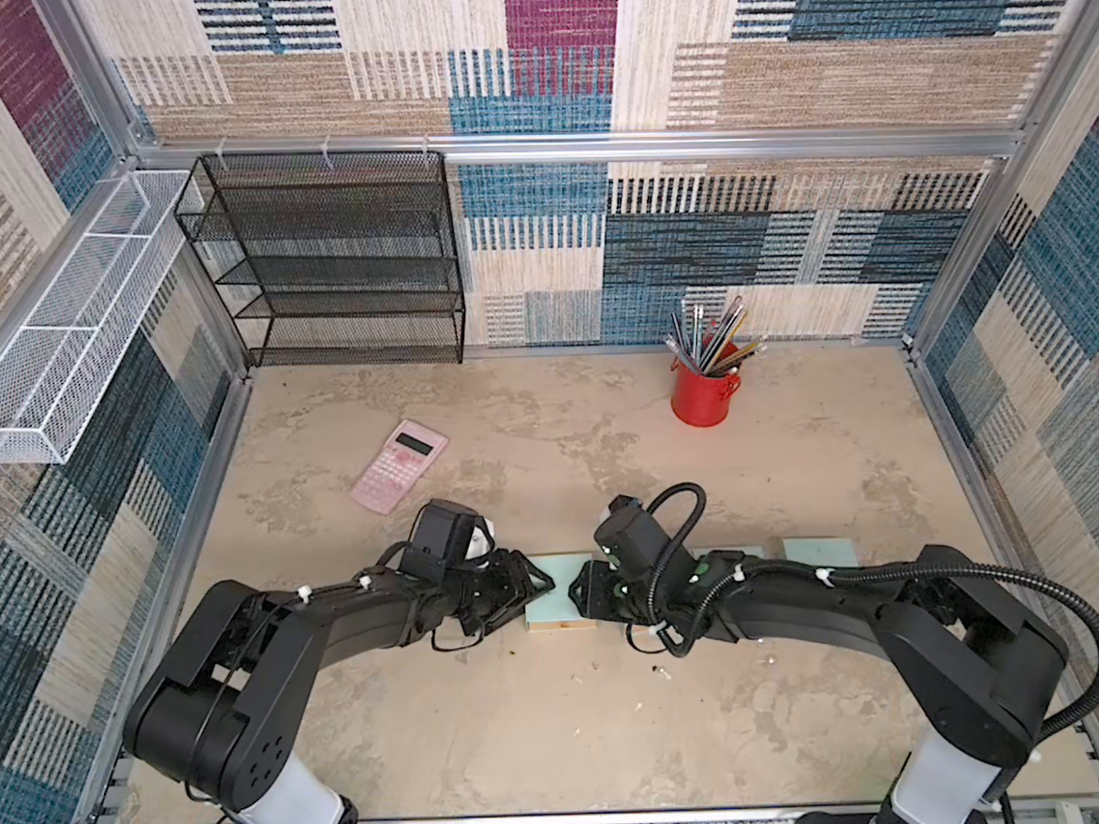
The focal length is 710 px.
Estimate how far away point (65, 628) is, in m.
0.820
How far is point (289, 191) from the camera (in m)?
1.022
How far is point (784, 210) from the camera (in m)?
1.075
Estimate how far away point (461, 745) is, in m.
0.829
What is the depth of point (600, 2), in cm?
82.9
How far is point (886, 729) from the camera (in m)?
0.834
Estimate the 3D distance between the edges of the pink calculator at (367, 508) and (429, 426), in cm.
15.7
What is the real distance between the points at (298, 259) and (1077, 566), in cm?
117.7
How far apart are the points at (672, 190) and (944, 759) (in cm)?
78.4
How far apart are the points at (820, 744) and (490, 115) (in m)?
0.883
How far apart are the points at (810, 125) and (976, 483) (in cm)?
60.5
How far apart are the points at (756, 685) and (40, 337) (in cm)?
89.4
